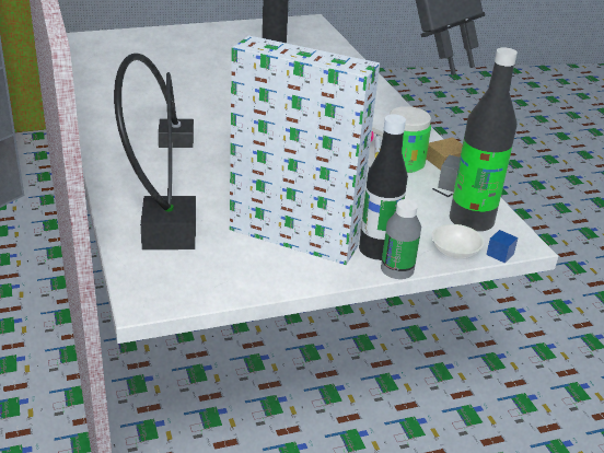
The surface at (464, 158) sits 1.3 m from the camera.
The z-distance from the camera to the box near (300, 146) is 1.2 m.
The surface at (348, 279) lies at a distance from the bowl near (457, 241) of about 0.2 m.
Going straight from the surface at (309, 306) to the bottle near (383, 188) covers 0.2 m.
